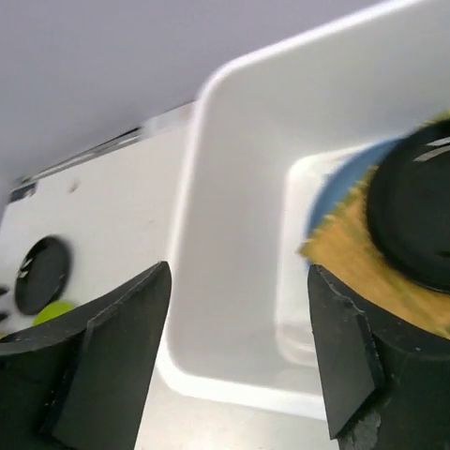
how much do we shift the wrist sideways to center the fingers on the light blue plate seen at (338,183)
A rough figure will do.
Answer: 0.09 metres to the right
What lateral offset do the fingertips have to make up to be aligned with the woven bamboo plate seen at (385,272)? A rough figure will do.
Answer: 0.11 metres to the right
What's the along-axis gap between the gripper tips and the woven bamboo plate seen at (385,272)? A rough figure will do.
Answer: 0.07 metres
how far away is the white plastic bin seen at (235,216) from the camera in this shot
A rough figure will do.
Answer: 0.35 metres
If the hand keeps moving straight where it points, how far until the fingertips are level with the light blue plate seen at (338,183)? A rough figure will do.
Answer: 0.18 metres
